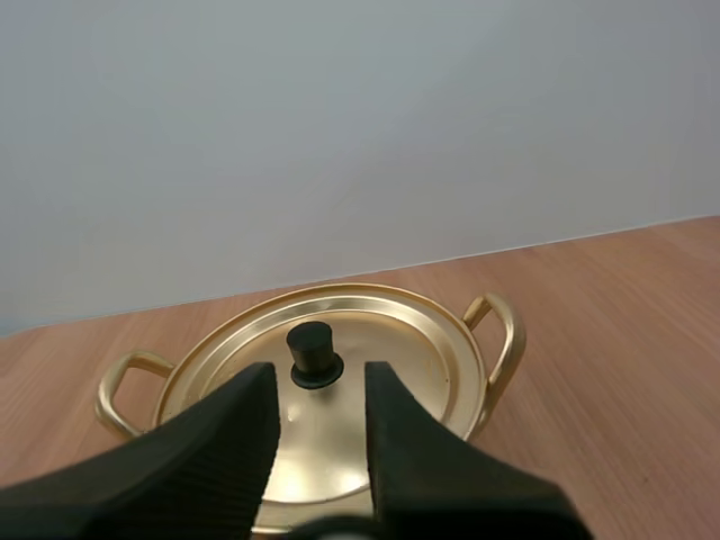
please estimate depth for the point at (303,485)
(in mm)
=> 172 millimeters.
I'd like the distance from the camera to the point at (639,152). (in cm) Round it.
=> 42 centimeters.
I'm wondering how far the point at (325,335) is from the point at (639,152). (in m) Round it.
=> 0.38 meters.
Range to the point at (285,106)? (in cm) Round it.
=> 36 centimeters.
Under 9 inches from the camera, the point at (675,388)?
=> No.
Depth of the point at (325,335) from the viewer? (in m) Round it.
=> 0.21 meters.
